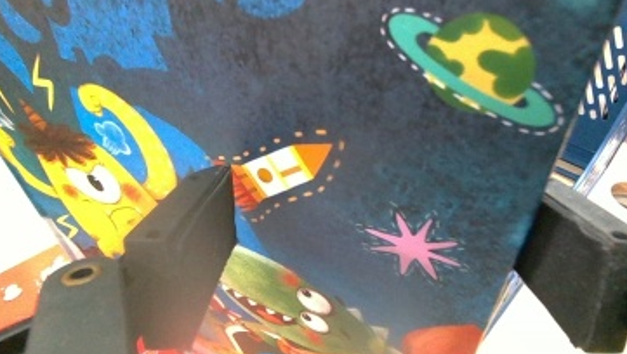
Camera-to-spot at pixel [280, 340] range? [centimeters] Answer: Roughly 16.7 cm.
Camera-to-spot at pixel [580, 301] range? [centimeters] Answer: Roughly 6.9 cm.
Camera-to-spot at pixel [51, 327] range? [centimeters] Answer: Roughly 5.1 cm.
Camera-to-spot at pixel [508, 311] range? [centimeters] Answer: Roughly 26.7 cm.
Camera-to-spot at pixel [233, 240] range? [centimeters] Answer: Roughly 10.4 cm.
